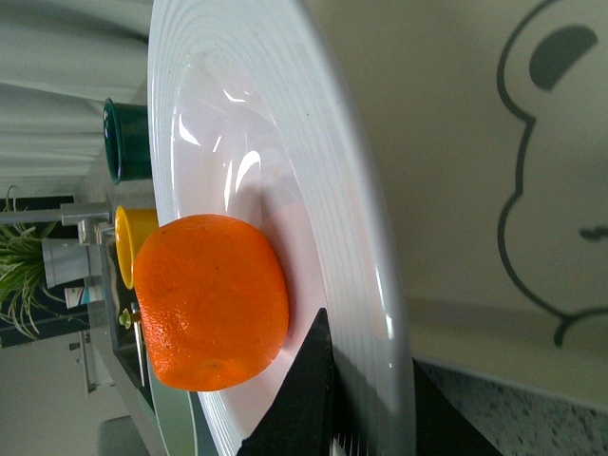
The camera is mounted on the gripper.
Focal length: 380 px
<question>Planning a pinch grasp on the orange located at (x=210, y=302): how wide is it, in cm? Leave out the unit.</question>
<answer>5.4</answer>
<question>Work out how far the orange located at (x=210, y=302) is from the plate located at (x=324, y=208). Report lengths in cm. Leave out the unit.</question>
<answer>7.9</answer>
<question>Which is the more distant of the plate located at (x=324, y=208) and the orange located at (x=210, y=302)?</question>
<answer>orange</answer>
